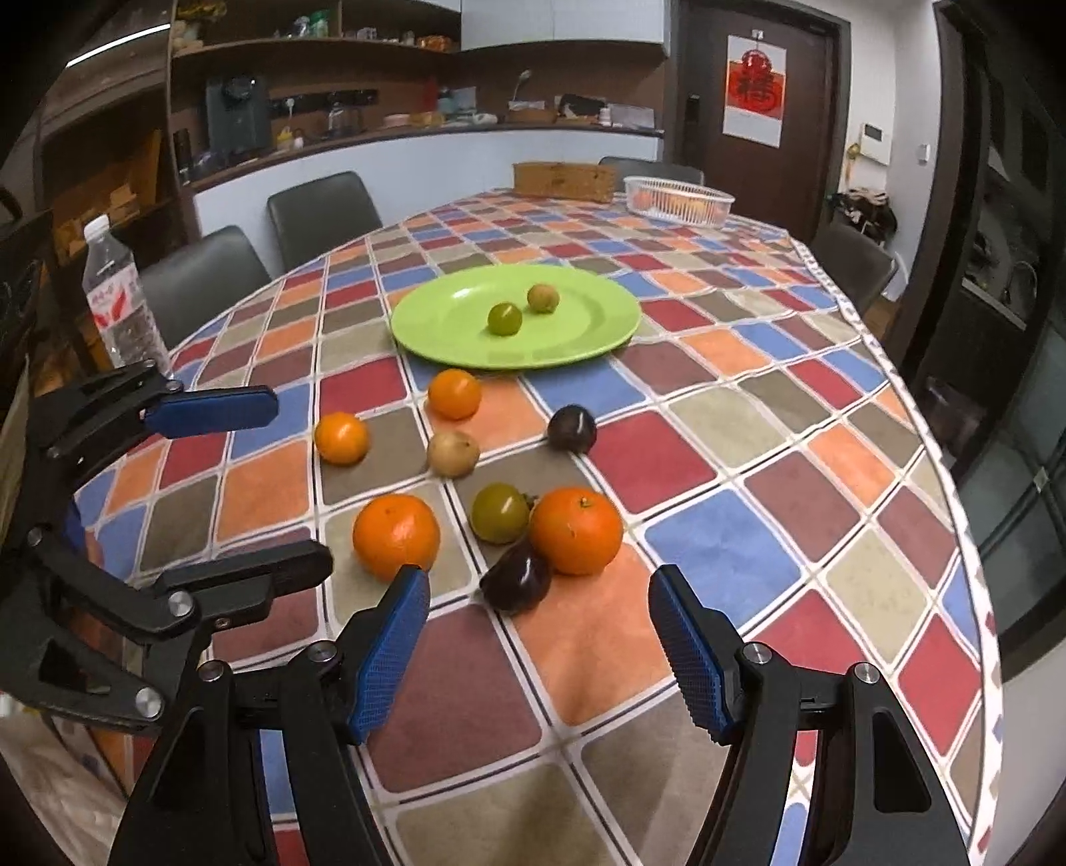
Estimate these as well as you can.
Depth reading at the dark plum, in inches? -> ~6.3 inches
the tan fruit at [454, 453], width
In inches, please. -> ~1.1 inches
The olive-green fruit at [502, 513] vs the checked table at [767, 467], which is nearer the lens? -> The olive-green fruit
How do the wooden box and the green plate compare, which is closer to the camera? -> The green plate
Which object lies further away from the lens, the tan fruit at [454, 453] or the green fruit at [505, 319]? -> The green fruit
